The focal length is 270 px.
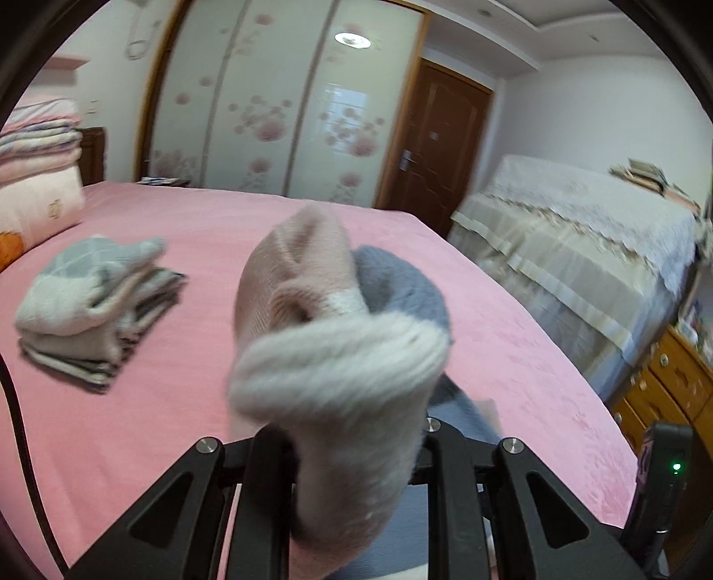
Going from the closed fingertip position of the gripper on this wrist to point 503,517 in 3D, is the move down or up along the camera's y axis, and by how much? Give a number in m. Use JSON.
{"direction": "down", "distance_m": 0.019}

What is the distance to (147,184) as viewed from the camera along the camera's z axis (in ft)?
4.252

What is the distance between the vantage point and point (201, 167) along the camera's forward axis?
1.723m

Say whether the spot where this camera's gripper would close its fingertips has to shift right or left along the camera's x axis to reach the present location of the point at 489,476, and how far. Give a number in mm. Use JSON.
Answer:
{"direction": "right", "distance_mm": 40}

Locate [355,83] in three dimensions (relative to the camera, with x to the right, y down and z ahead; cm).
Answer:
(0.7, -162.0, 155.1)

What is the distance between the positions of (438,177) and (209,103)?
229.5cm

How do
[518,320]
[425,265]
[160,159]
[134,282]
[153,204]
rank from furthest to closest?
[160,159] → [153,204] → [425,265] → [518,320] → [134,282]

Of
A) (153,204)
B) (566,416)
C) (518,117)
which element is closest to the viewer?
(566,416)

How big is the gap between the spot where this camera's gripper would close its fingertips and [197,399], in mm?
210

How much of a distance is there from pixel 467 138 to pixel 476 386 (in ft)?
9.703

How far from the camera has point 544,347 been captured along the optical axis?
49.7 cm

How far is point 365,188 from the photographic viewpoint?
6.574ft

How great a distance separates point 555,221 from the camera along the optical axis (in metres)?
1.049

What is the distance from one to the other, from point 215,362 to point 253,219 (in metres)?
0.710

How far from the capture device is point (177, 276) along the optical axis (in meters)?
0.382

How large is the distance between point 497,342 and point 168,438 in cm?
53.6

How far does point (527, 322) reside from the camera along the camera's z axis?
22.98 inches

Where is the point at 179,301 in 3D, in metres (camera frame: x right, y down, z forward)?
(-0.296, -0.003, 0.396)

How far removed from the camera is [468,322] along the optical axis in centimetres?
52.1

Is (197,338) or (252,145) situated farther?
(252,145)

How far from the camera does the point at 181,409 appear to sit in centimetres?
22.4

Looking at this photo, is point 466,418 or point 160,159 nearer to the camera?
point 466,418

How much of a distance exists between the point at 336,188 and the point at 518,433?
6.629 feet

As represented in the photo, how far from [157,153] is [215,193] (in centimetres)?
121.7

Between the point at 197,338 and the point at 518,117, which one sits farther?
the point at 518,117

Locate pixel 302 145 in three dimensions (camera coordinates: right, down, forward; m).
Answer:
(-0.388, -1.161, 1.768)

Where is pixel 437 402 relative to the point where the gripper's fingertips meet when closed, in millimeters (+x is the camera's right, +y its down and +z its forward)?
(99, 84, 173)
